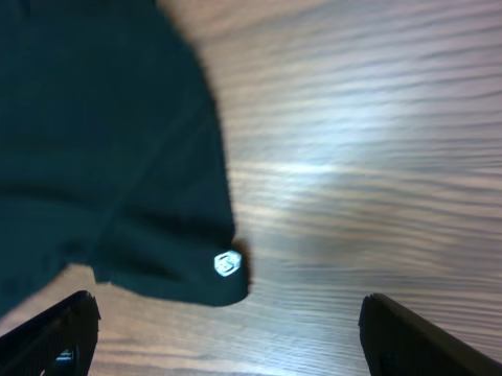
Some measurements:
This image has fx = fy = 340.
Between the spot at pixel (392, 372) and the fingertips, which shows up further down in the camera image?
the spot at pixel (392, 372)
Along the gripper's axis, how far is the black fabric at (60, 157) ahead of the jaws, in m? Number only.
0.227
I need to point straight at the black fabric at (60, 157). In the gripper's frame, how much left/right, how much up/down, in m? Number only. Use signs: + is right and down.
-0.159, 0.035
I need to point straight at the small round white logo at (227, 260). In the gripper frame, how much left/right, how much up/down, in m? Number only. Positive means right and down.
-0.001, 0.088
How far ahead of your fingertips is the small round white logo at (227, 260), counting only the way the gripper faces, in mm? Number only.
140
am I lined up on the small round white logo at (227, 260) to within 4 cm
nope
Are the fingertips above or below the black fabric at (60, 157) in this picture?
below
